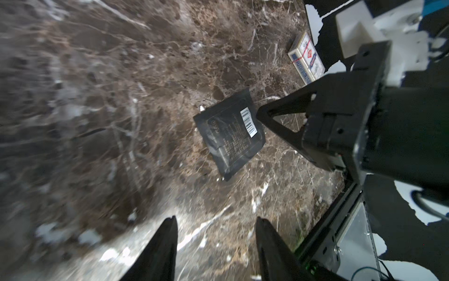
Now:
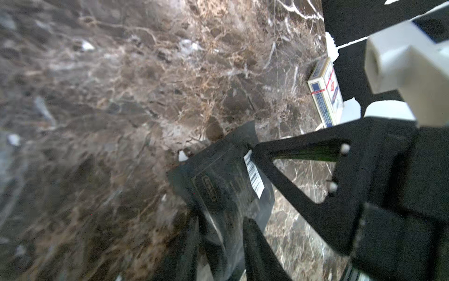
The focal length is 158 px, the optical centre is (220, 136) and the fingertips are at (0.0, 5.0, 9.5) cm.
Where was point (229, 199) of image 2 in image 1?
[227, 134]
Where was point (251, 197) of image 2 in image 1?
[245, 135]
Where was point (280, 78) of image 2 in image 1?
[262, 54]
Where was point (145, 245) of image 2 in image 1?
[190, 151]
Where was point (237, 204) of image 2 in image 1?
[232, 137]
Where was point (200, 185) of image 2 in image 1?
[210, 124]
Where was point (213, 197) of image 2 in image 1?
[217, 131]
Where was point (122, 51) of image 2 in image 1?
[165, 55]
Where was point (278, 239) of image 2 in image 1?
[270, 164]
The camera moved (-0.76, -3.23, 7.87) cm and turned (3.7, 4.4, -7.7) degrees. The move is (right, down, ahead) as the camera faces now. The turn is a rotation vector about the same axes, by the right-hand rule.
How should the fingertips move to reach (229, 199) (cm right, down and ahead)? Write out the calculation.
Same point in image 1: (227, 134)
Lens distortion: small
With the camera's turn undone = (227, 134) rotated by (-3.7, -4.4, 7.7) degrees = (214, 144)
Disparity in y = 144 - 199 = -55 px
Pixels from centre = 144 - 136 = 8 px
Depth = (focal length * move down - pixels from centre * move ahead) / disparity = (158 * (-3.23) - 8 * 7.87) / (-55) = (-510.34 - 62.96) / (-55) = -573.3 / (-55) = 10.4 cm
Right of the camera: about 0.6 cm
Down from the camera: about 3.9 cm
Offset = (right, down, depth) - fingertips = (0.6, 3.9, 10.4) - (0.0, 5.0, 9.5) = (0.6, -1.1, 0.9) cm
Between the fingers? maybe
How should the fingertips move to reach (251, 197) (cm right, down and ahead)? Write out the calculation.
Same point in image 1: (245, 135)
Lens distortion: small, but non-square pixels can throw off triangulation
Depth by eye: about 12.2 cm
Right of the camera: about 2.4 cm
Down from the camera: about 4.4 cm
Offset = (right, down, depth) - fingertips = (2.4, 4.4, 12.2) - (0.0, 5.0, 9.5) = (2.4, -0.6, 2.7) cm
Between the fingers? no
